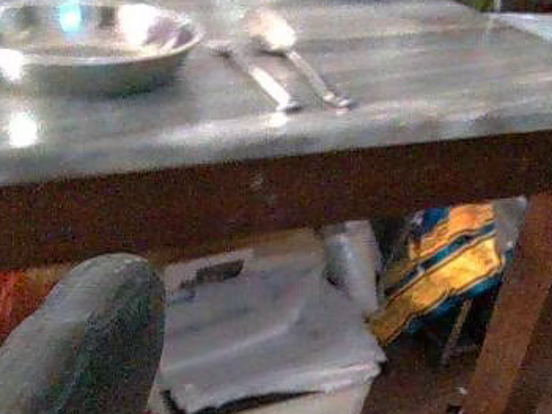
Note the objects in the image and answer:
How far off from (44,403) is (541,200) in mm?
630

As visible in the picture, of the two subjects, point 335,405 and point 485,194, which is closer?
point 485,194

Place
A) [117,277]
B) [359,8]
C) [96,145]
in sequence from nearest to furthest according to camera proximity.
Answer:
[117,277] → [96,145] → [359,8]

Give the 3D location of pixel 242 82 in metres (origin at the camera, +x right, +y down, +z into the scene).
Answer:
(-0.023, -0.086, 0.461)

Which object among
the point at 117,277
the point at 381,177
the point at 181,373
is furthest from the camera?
the point at 181,373

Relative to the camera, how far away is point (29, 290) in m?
0.96

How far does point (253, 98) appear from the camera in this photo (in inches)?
17.26

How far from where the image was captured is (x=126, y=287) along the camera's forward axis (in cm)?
8.9

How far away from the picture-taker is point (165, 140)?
0.37 meters

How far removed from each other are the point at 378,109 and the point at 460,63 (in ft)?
0.49

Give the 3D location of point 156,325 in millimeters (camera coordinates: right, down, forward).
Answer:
(-18, 18, 97)

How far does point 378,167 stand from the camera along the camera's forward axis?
0.47 meters

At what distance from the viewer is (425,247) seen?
3.263 ft

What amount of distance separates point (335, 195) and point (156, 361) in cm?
38.0

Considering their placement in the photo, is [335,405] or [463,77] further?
[335,405]

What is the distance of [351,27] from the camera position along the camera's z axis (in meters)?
0.63

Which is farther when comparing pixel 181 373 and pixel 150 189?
pixel 181 373

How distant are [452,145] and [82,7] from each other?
0.29 meters

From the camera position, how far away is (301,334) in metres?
0.93

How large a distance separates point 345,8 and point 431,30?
0.11 metres

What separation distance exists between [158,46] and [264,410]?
549mm

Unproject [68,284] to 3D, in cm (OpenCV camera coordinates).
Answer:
(-2.8, 1.1, 8.9)

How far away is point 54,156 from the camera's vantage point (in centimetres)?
35.1
